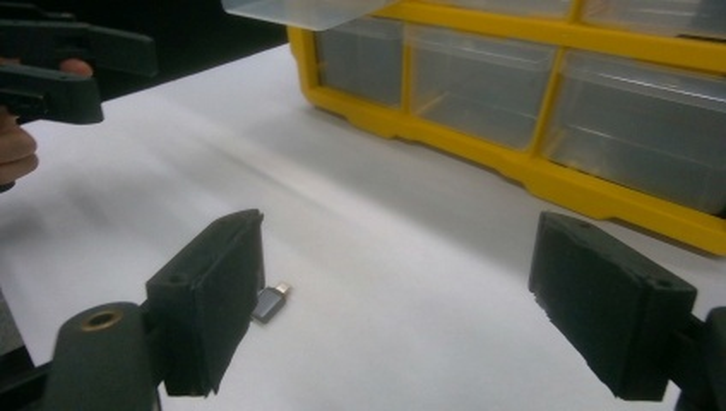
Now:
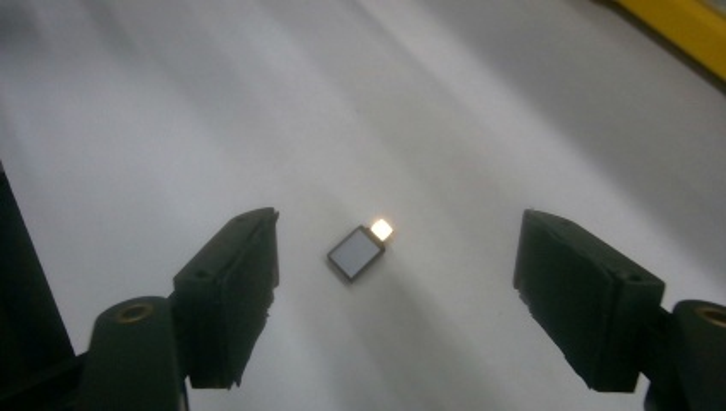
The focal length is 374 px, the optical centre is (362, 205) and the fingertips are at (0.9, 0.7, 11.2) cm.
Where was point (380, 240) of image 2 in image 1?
[281, 292]
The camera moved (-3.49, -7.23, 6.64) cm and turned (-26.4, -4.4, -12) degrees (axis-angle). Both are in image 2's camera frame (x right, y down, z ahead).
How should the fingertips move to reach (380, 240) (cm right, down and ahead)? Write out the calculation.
Same point in image 1: (281, 292)
Lens distortion: small
Corrected for the turn = (281, 292) rotated by (26.4, 4.4, 12) degrees = (312, 102)
Parallax in y = 102 - 240 = -138 px
Pixels from centre = 102 - 205 = -103 px
Depth = (focal length * move down - pixels from centre * move ahead) / parallax = (374 * (-7.23) - (-103) * 6.64) / (-138) = (-2704.02 - (-683.92)) / (-138) = -2020.1 / (-138) = 14.6 cm
Right of the camera = (x - centre x) * depth / focal length = (380 - 362) * 14.6 / 374 = 0.7 cm
Down from the camera = (y - centre y) * depth / focal length = (240 - 205) * 14.6 / 374 = 1.4 cm
Offset = (right, down, depth) - fingertips = (0.7, 1.4, 14.6) - (0.9, 0.7, 11.2) = (-0.2, 0.7, 3.4) cm
Between the fingers? no
